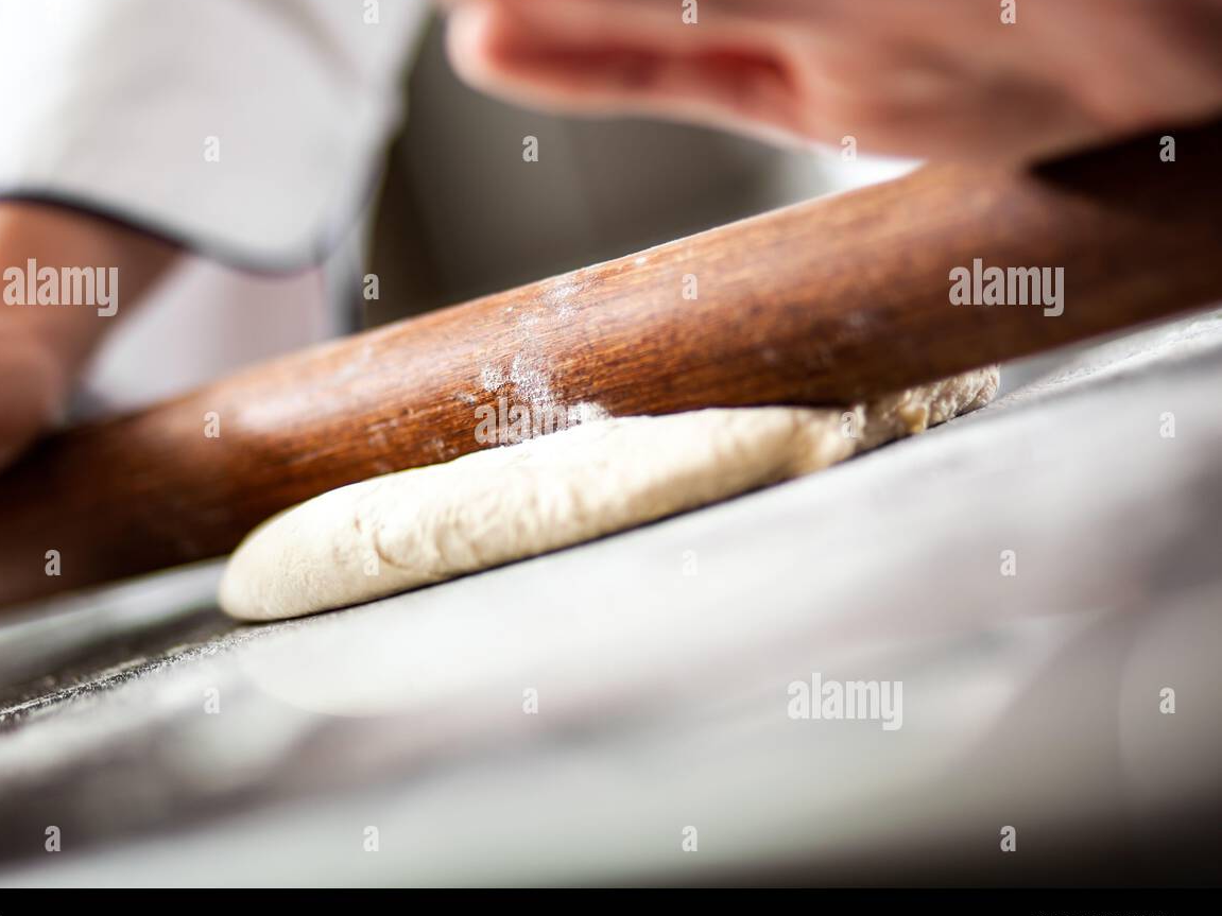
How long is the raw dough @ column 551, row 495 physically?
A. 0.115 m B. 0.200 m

B. 0.200 m

